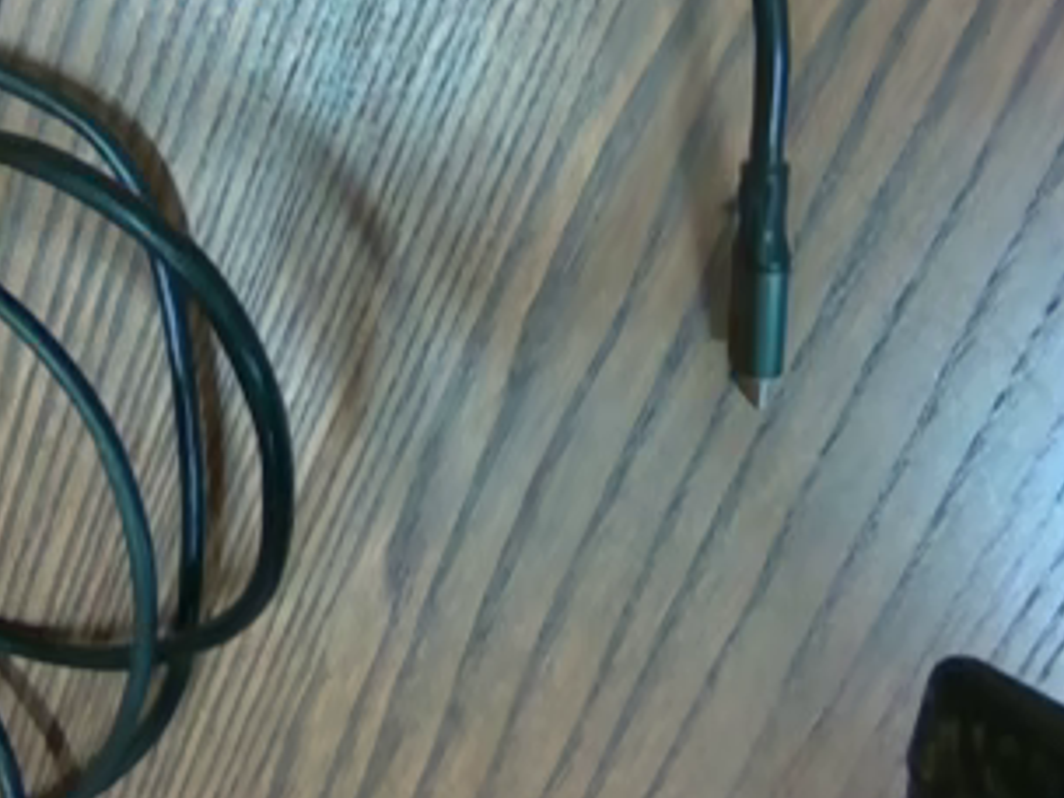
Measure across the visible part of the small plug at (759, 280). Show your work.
Physical size ≈ 4.2 cm
Edge pixels: (753, 404), (766, 162)
Size in pixels = √((766 − 753)² + (404 − 162)²) = 242 px
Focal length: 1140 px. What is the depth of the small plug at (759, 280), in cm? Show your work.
Depth = focal length × physical size / size in pixels = 1140 × 4.2 / 242 = 19.8 cm
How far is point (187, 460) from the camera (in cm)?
21.5
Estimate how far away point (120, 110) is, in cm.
20.6
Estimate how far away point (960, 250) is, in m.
0.183
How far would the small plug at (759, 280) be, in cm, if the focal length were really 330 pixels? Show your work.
Depth = focal length × physical size / size in pixels = 330 × 4.2 / 242 = 5.7 cm
